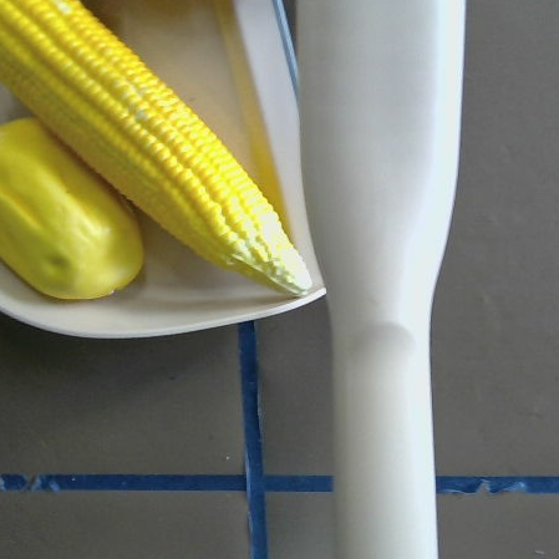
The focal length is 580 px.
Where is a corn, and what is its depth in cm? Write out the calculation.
Location: (42, 44)
Edge pixels: (110, 180), (182, 102)
Size in pixels = sqrt((182 - 110)^2 + (180 - 102)^2) = 106 px
True size ≈ 4.7 cm
Depth = focal length * true size / size in pixels = 580 * 4.7 / 106 = 25.7 cm
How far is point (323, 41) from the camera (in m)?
0.12
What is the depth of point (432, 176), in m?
0.12
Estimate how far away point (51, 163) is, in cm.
25.6
